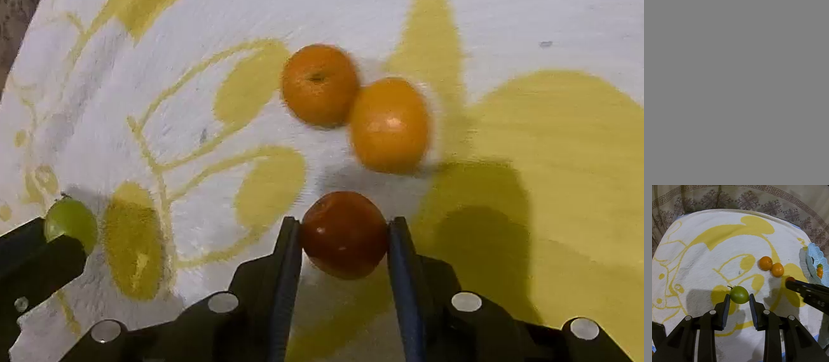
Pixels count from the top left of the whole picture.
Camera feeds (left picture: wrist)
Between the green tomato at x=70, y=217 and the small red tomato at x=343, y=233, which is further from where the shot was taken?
It's the green tomato.
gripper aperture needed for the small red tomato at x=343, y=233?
2.9 centimetres, roughly.
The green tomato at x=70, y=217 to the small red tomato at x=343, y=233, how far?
That's roughly 12.3 centimetres.
